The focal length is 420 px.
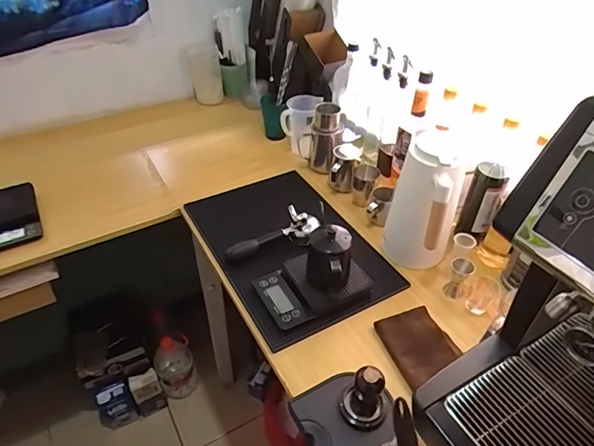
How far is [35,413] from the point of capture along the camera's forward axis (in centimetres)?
143.8

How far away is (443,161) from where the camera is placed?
2.245 feet

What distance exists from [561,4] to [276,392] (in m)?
1.339

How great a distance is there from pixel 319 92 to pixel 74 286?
3.318 ft

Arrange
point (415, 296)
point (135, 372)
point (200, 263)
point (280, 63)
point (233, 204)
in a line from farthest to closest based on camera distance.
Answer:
point (135, 372)
point (280, 63)
point (200, 263)
point (233, 204)
point (415, 296)

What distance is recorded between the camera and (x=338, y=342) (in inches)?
28.24

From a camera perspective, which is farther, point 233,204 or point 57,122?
point 57,122

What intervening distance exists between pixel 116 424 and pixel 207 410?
319 mm

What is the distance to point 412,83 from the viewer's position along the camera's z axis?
0.918 meters

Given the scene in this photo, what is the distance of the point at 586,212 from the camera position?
0.283 meters

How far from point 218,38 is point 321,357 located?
113.8cm

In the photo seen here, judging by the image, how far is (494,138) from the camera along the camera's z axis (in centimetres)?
78.7

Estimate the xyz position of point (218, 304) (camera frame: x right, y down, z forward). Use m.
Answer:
(-0.276, 0.287, 1.461)

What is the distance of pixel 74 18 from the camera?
124.7cm

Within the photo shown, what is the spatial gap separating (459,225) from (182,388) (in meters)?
1.218

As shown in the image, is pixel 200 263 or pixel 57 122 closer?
pixel 200 263

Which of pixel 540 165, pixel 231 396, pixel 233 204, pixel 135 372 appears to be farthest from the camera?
pixel 231 396

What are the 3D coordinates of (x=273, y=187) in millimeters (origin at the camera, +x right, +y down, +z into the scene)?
(-59, -89, 1055)

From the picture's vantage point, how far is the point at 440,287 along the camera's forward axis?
31.86 inches

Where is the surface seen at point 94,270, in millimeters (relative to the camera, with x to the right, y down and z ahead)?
(-667, 158, 1387)

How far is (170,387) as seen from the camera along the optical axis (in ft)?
5.087

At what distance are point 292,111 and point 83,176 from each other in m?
0.648

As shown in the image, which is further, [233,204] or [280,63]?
[280,63]
